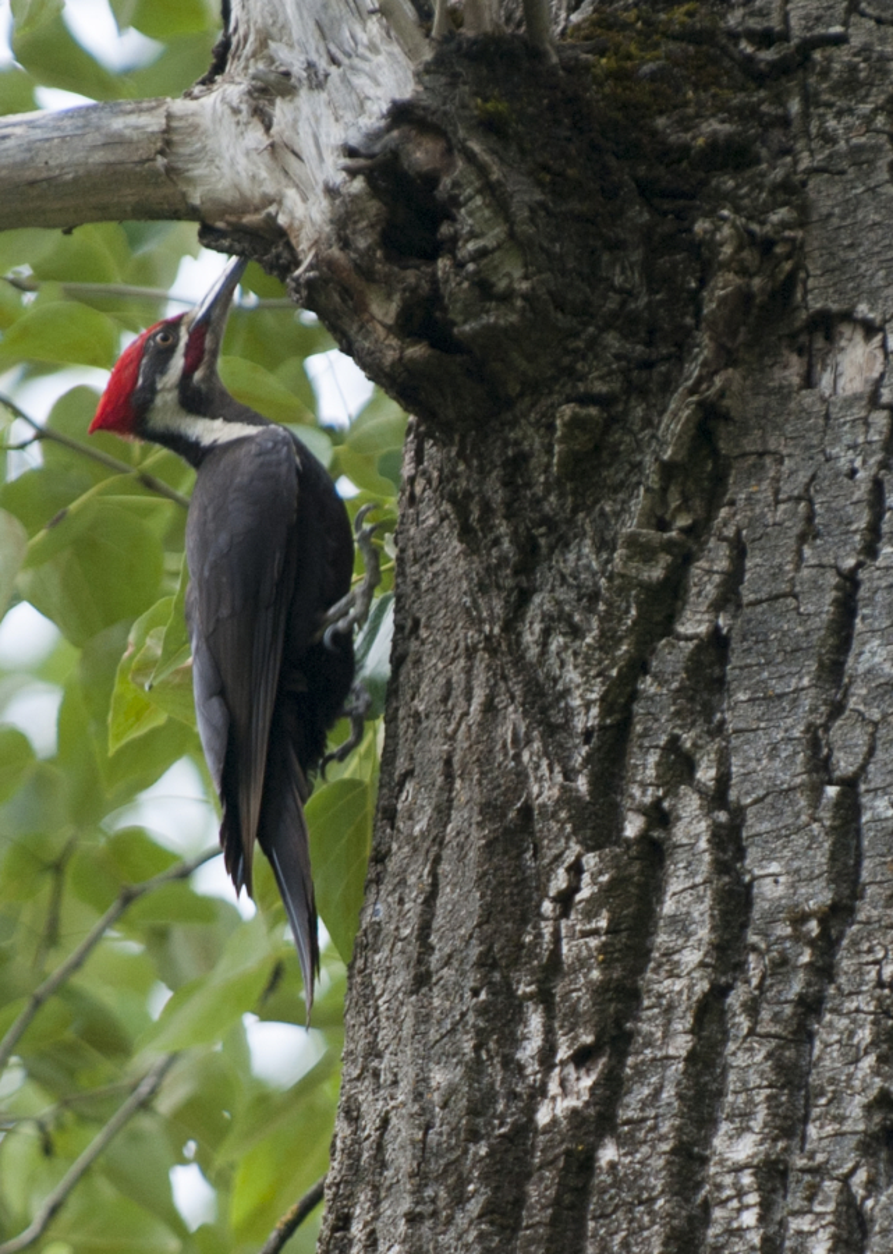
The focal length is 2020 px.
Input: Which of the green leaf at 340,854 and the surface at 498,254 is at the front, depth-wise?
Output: The surface at 498,254 is in front.
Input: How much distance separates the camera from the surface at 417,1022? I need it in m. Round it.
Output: Somewhere near 0.94 meters.
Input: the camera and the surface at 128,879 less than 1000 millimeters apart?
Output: No
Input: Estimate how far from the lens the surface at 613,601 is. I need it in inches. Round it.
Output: Its depth is about 37 inches.
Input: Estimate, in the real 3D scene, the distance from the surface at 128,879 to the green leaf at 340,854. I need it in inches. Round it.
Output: Close to 15 inches.
